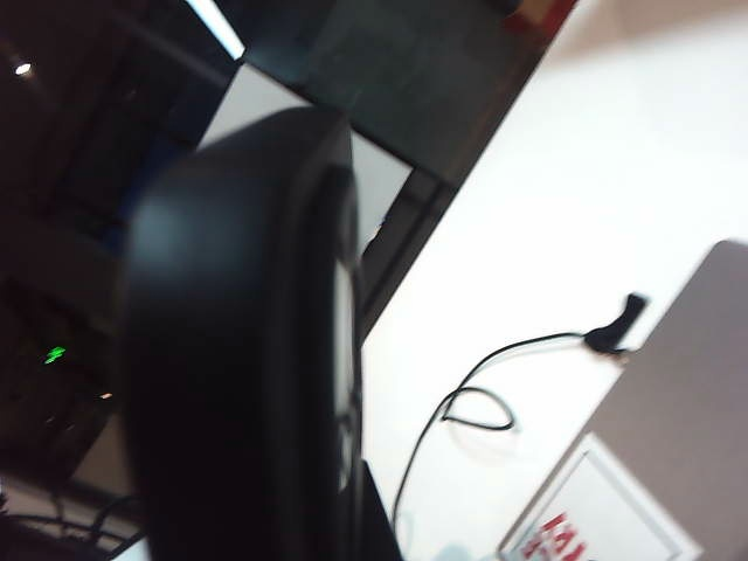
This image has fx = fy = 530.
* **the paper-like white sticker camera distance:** 274 millimeters
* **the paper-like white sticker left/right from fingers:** 117 millimeters to the right
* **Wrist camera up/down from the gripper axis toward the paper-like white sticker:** Down
